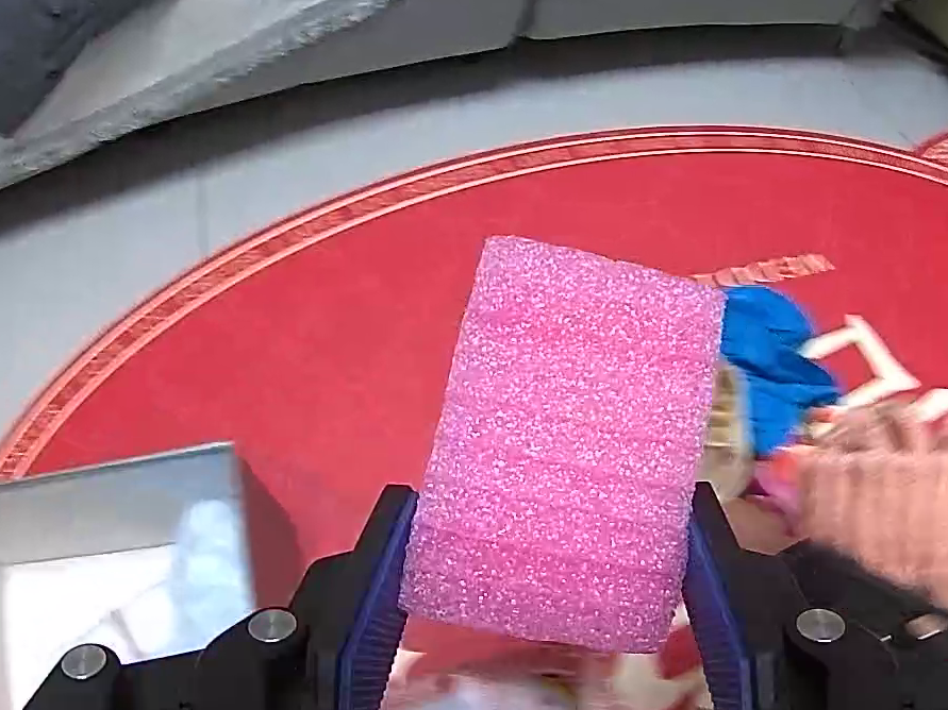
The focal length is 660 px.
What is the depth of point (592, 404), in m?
0.11
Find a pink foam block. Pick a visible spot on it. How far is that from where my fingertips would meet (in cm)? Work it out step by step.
Where the fingertips would meet: at (546, 504), depth: about 13.1 cm
Pink foam block: at (550, 527), depth: about 10.3 cm
Ahead = object depth - fingertip depth = 10.3 - 13.1 = -2.8 cm
Right of the fingertips: about 0.1 cm
Down from the fingertips: about -0.3 cm
Straight-line distance = sqrt(ahead^2 + right^2 + down^2) = sqrt((-2.8)^2 + 0.1^2 + (-0.3)^2) = 2.8 cm
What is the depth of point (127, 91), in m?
0.81
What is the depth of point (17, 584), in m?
0.27
